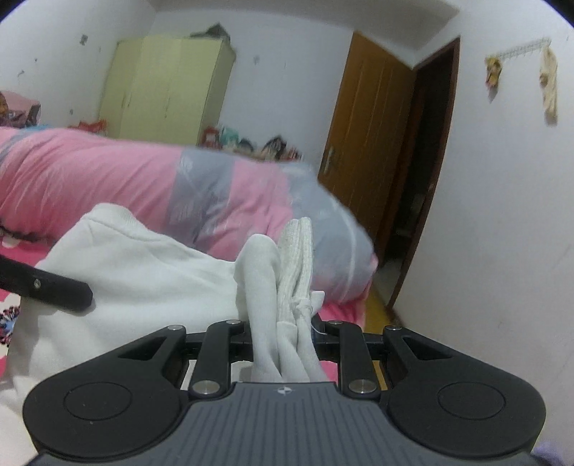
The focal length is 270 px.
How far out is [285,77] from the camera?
76.91 inches

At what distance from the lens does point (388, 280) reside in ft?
6.638

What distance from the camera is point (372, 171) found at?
2033 mm

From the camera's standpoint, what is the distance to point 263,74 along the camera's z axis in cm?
194.6

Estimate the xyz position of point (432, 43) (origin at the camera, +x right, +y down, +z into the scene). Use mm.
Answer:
(1200, -1658, 1466)

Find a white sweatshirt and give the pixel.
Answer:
(136, 272)

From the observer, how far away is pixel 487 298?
32.30 inches

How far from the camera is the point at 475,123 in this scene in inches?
39.81

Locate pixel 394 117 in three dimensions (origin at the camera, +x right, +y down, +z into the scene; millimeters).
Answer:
(901, -1071, 1905)

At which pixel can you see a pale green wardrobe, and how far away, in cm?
(169,86), 160.5 cm

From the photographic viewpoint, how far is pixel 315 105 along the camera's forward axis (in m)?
2.022

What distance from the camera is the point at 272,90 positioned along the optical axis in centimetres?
199.2

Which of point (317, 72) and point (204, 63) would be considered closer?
point (204, 63)

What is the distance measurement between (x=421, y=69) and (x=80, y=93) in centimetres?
278.8

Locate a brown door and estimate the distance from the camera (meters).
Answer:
(370,143), 1.919 meters

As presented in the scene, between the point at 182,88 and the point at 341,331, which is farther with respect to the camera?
the point at 182,88

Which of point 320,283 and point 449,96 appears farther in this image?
point 449,96

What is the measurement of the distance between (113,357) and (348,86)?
6.797 ft

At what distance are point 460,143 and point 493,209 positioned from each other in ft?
1.620

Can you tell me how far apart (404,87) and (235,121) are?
1.480 m
